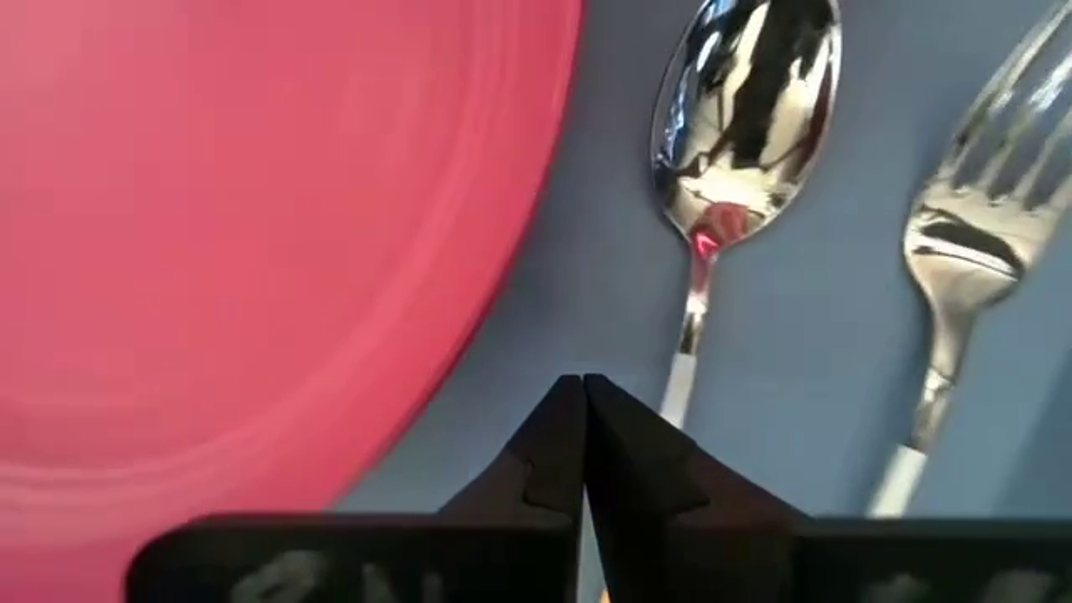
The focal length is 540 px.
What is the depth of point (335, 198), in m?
0.127
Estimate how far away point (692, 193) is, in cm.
11.7
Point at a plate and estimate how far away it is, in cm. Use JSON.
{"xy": [277, 156], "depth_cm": 12.9}
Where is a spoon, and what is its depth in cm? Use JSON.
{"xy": [749, 81], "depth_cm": 11.2}
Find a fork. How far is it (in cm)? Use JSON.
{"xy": [980, 228], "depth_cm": 11.1}
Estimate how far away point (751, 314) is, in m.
0.120
